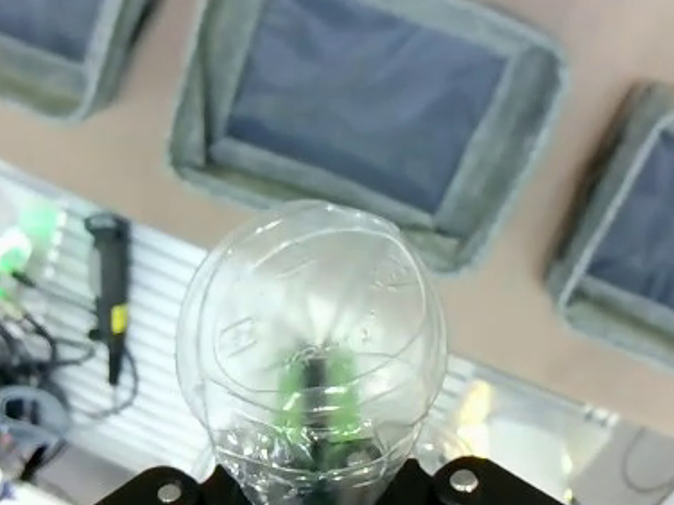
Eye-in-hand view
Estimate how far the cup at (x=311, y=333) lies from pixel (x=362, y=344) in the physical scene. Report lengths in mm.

10 millimeters

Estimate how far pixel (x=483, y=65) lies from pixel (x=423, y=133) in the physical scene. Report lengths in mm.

80 millimeters

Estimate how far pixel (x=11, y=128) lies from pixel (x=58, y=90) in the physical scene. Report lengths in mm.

93 millimeters

